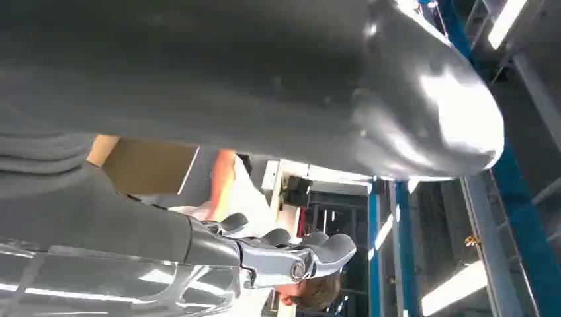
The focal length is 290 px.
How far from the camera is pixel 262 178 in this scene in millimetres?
2961

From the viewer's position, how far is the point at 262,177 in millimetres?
2956

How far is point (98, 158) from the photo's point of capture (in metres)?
0.59
